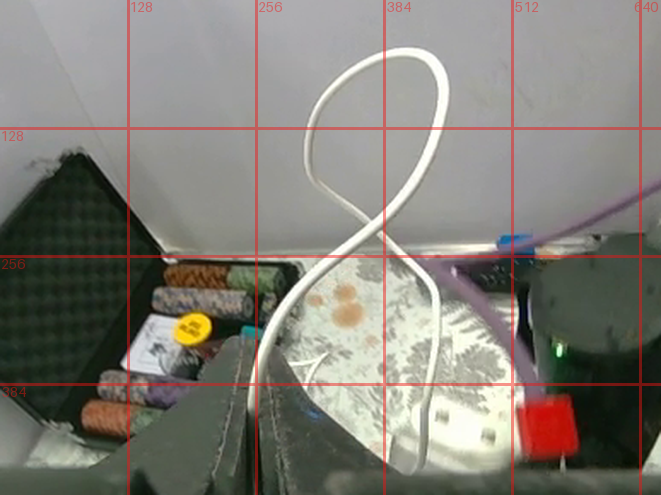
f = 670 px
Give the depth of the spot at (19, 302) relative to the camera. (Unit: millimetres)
~739 mm
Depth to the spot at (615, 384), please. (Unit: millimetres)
~289 mm
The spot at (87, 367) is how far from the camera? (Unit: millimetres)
~805 mm
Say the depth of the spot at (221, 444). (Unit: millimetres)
~87 mm
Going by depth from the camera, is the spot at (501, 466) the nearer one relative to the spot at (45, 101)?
yep
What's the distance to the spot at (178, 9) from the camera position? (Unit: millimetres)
~785 mm
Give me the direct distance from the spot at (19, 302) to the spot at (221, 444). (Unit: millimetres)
~738 mm
